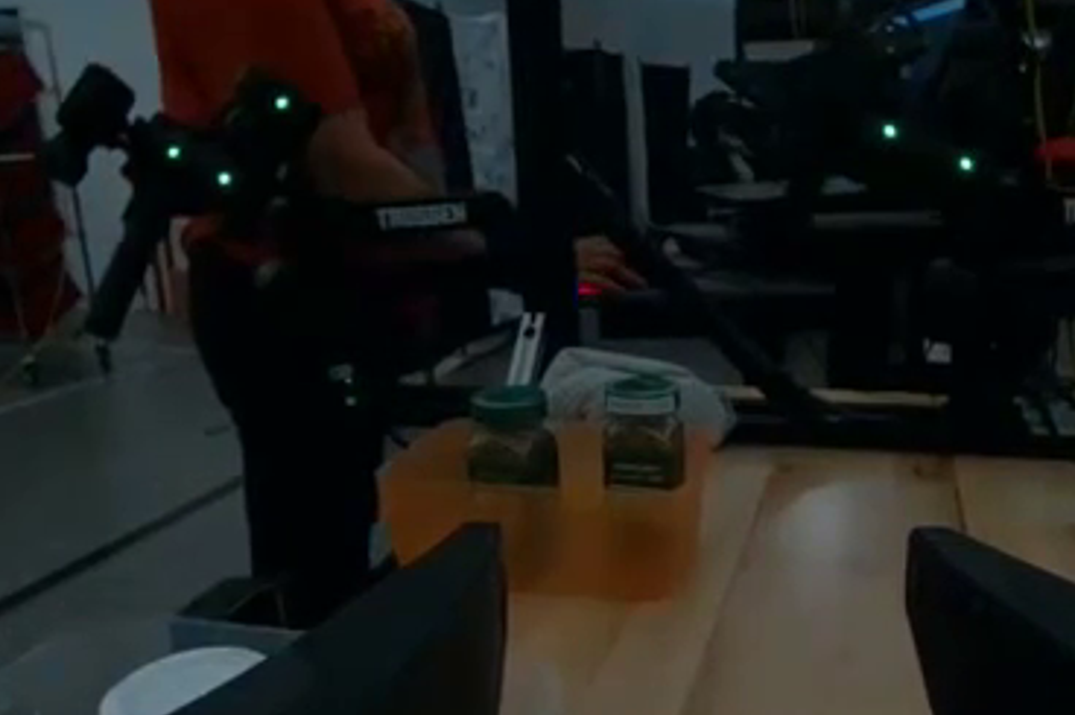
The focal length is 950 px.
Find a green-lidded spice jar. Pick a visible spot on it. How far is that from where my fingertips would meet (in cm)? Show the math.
Where the fingertips would meet: pixel (723, 559), depth: about 10.9 cm
Green-lidded spice jar: pixel (512, 439), depth: about 54.8 cm
Forward = object depth - fingertip depth = 54.8 - 10.9 = 43.9 cm
Right of the fingertips: about -7.9 cm
Down from the fingertips: about 0.5 cm
Total distance = sqrt(forward^2 + right^2 + down^2) = sqrt(43.9^2 + (-7.9)^2 + 0.5^2) = 44.6 cm
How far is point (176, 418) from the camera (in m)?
3.778
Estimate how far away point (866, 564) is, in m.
0.566
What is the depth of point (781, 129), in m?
0.712
